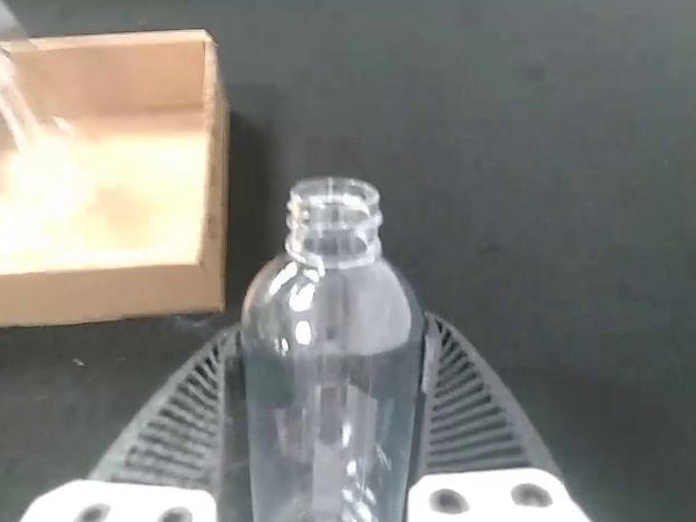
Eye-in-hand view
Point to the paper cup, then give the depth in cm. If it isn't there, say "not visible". not visible
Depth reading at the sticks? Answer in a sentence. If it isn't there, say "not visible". not visible
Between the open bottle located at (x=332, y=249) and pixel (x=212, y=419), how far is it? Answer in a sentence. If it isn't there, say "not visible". distance from pixel (x=212, y=419) to the open bottle located at (x=332, y=249) is roughly 4.0 centimetres
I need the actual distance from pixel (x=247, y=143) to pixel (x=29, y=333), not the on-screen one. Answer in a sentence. As the crow flies, pixel (x=247, y=143) to pixel (x=29, y=333) is 15.4 centimetres.
